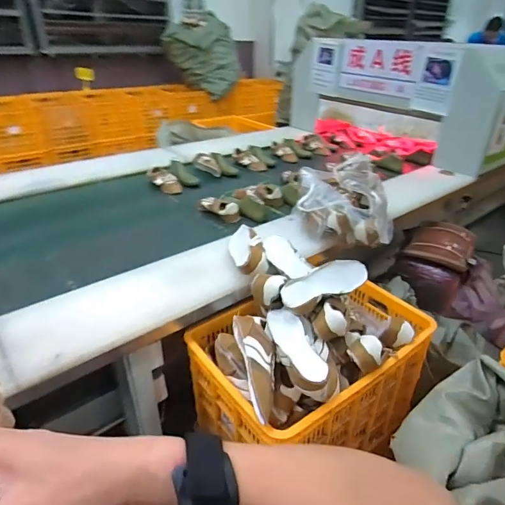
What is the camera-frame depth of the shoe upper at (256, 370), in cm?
85.2
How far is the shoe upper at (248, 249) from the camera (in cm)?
114.7
